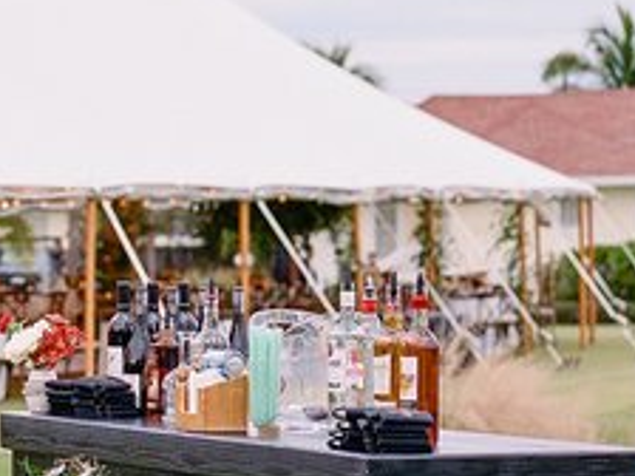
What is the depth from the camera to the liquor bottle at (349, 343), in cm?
596.9
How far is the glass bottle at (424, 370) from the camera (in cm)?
595.3
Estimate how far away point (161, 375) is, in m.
6.719
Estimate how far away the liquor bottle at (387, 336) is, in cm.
596.9
